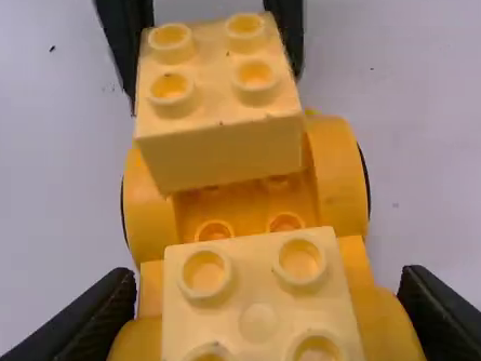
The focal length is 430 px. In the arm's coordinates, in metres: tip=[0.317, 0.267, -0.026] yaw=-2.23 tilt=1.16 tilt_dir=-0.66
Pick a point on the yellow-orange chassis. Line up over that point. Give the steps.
Yellow-orange chassis: pixel (249, 223)
Going straight down, the gripper lands at: (274, 292)
Offset right in the picture: about -0.005 m
Offset up in the picture: about 0.014 m
Picture right, in the arm's axes = (cos(yaw), sin(yaw)) = (cos(-2.23), sin(-2.23)) = (-0.612, -0.790)
Picture up, in the arm's axes = (-sin(yaw), cos(yaw)) = (0.790, -0.612)
Move = offset right * picture right + offset up * picture up = -0.005 * (-0.612, -0.790) + 0.014 * (0.790, -0.612) = (0.014, -0.005) m
New position = tip + move = (0.317, 0.267) + (0.014, -0.005) = (0.331, 0.262) m
Length of the move = sqrt(0.014^2 + (-0.005)^2) = 0.015 m
Lined up to begin with (within 0.02 m)? 0.015 < 0.02, so yes
